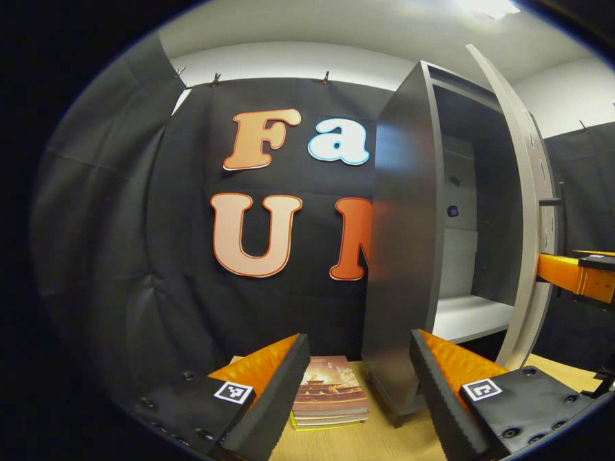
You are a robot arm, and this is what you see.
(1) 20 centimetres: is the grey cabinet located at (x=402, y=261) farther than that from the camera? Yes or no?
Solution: yes
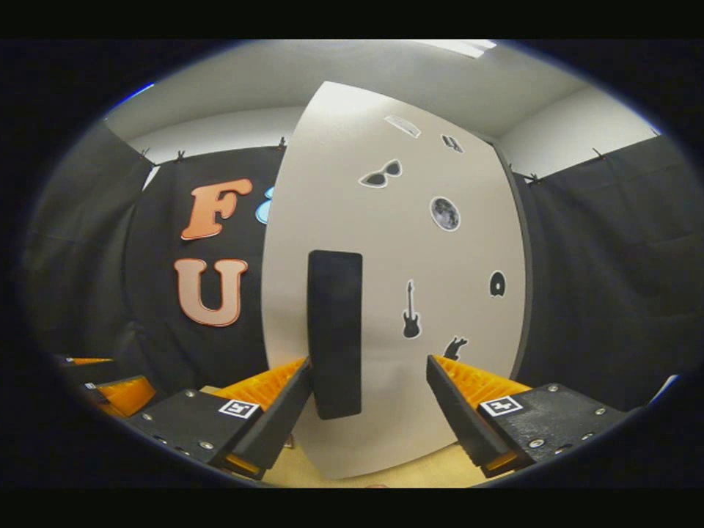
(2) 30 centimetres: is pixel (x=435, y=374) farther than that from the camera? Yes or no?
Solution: no
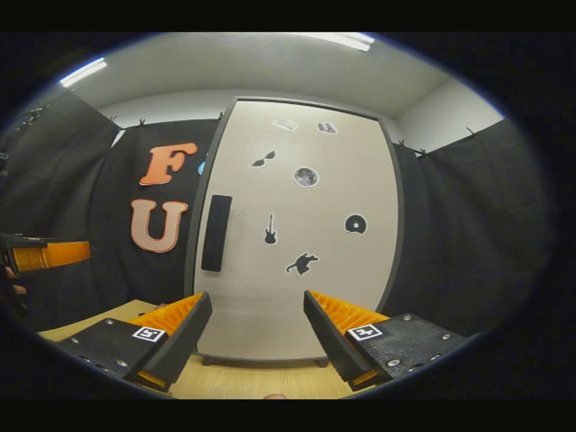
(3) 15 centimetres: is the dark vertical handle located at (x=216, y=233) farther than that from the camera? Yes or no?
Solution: yes
